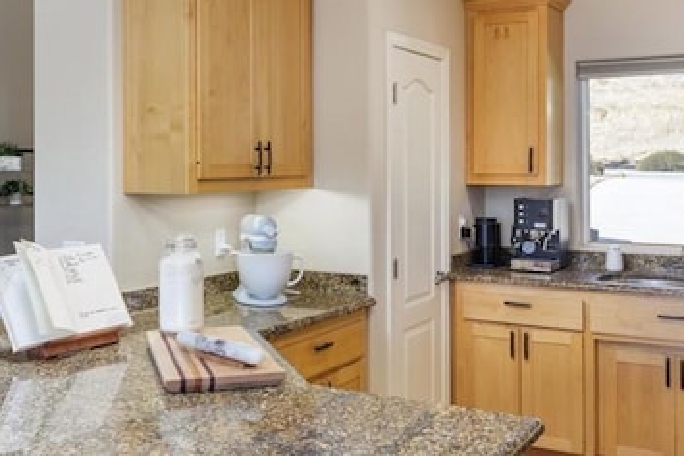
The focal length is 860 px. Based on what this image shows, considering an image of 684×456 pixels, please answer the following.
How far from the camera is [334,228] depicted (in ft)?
12.4

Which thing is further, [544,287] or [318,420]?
[544,287]

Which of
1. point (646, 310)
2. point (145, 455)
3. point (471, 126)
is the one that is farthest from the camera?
point (471, 126)

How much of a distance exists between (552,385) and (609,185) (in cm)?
118

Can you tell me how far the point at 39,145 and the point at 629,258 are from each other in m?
2.90

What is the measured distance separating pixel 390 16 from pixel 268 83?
69cm

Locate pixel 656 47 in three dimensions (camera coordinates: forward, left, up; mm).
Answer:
(4416, -1572, 900)

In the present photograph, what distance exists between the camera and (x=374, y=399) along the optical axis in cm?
183

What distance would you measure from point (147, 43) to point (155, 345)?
4.37ft

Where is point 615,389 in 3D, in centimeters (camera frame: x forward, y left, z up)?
(393, -126, -75)

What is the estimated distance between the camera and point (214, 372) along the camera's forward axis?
1931 millimetres

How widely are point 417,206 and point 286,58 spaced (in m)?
0.95

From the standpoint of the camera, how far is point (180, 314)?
248cm

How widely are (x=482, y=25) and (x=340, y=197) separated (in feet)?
4.52

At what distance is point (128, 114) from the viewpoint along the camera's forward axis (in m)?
3.18

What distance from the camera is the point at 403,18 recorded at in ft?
12.9

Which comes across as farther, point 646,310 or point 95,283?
point 646,310

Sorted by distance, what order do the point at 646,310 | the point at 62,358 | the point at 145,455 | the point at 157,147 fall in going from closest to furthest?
the point at 145,455 < the point at 62,358 < the point at 157,147 < the point at 646,310

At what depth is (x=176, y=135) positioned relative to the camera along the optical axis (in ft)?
10.1

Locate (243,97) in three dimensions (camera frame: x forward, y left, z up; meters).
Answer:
(3.34, 0.38, 0.50)

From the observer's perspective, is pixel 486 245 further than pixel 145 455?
Yes

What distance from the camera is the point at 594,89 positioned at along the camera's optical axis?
4.62 m

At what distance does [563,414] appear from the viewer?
13.2 feet
